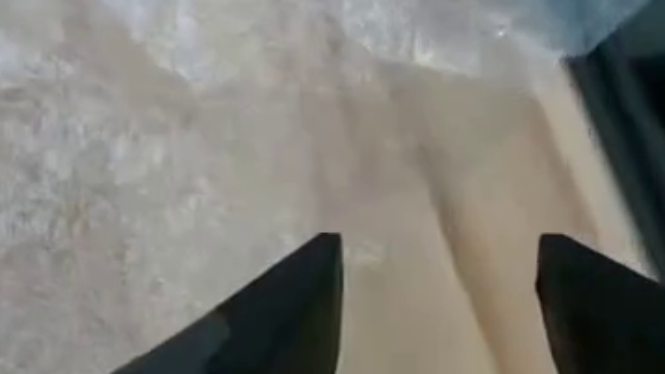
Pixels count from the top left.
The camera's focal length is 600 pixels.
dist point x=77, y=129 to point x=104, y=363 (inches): 2.7
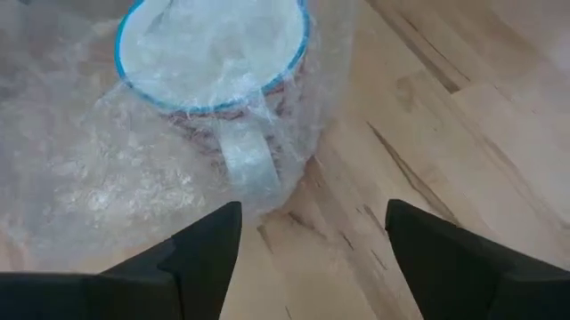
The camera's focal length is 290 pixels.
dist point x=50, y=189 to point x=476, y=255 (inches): 10.4
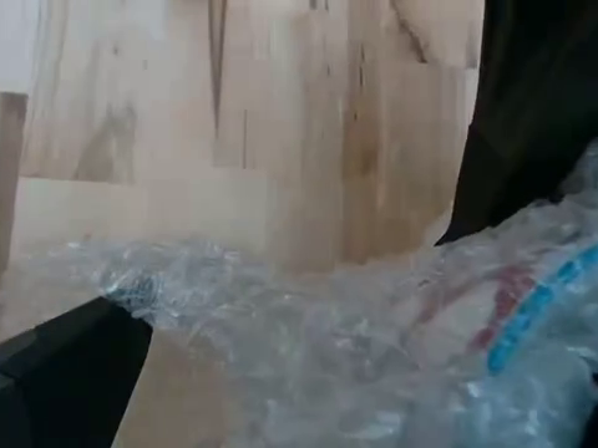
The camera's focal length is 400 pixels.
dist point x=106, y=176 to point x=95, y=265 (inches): 1.0
